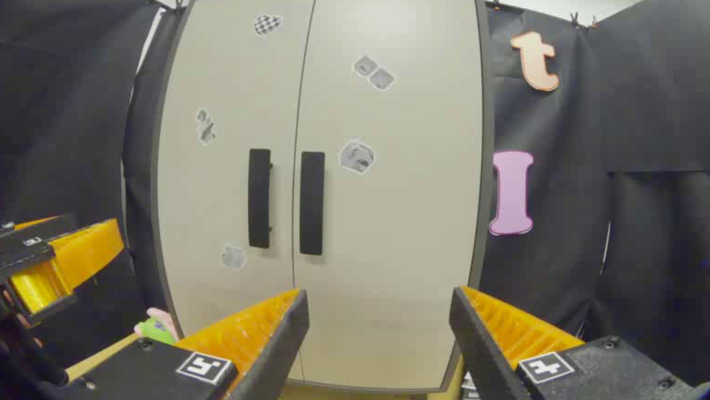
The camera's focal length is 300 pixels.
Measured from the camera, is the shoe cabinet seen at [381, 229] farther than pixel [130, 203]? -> No
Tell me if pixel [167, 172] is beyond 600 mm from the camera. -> No
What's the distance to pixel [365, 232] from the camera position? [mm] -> Approx. 395 mm
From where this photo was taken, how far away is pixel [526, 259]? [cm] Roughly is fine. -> Approx. 88 cm
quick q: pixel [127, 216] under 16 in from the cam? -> No
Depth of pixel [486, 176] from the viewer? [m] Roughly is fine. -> Approx. 0.36 m
